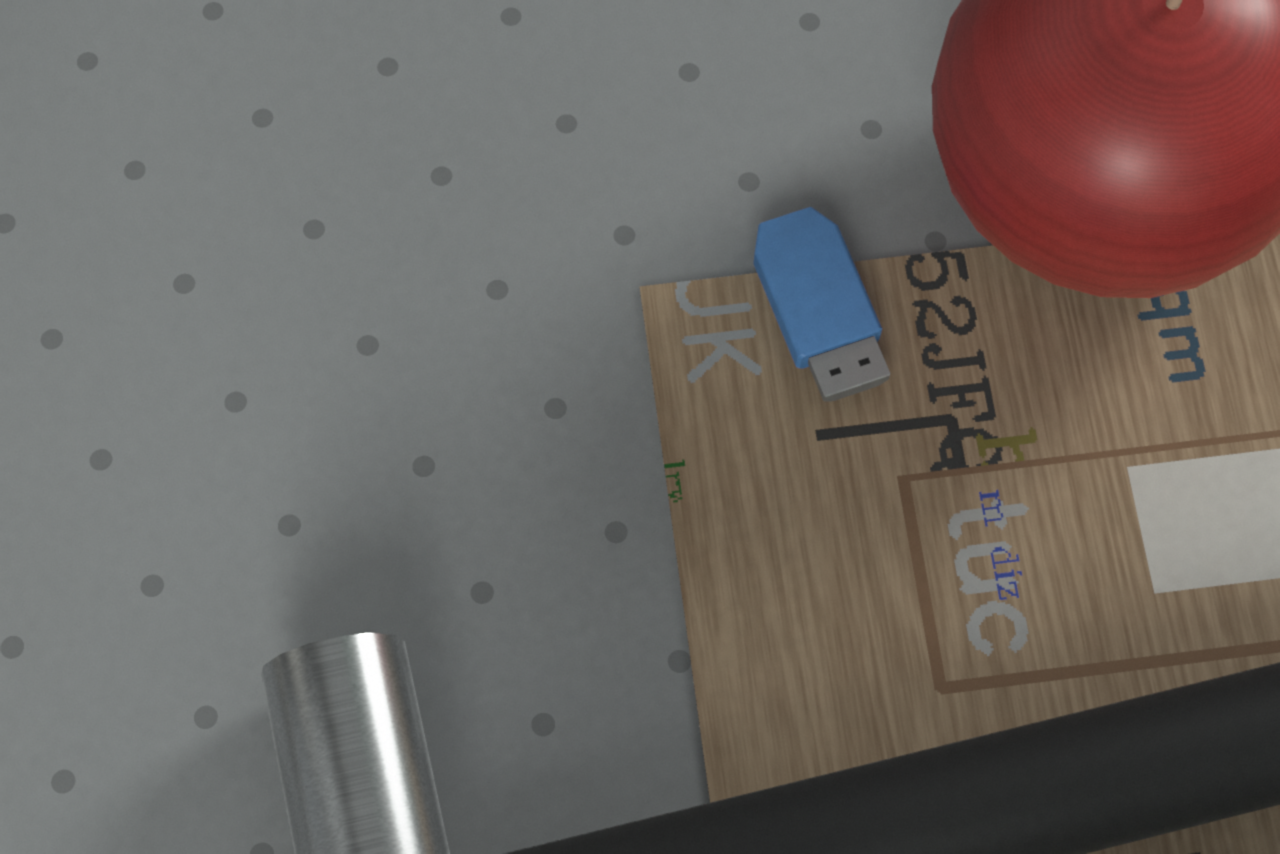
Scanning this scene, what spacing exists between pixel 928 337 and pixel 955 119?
0.167 ft

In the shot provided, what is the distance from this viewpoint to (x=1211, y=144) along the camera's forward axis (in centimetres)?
37.4

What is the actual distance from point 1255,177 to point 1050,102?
3.9 cm

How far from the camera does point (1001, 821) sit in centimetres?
37.1

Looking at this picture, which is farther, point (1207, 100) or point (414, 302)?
point (414, 302)

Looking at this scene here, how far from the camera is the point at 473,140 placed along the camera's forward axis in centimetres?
44.5

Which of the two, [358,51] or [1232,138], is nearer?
[1232,138]

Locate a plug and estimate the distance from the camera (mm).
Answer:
(820, 303), 424 mm

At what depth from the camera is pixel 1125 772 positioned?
373 millimetres

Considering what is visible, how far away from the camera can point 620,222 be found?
0.439m

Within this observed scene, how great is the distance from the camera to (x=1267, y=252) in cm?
43.5

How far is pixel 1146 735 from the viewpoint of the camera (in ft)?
1.233

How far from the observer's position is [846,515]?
0.416 m

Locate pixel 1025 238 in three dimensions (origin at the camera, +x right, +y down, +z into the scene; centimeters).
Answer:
(7.2, -3.5, 39.5)

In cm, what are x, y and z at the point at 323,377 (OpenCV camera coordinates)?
(-6.4, -1.0, 42.7)

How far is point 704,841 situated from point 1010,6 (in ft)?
0.523

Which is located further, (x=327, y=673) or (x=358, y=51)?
(x=358, y=51)

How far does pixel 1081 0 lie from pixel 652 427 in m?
0.116
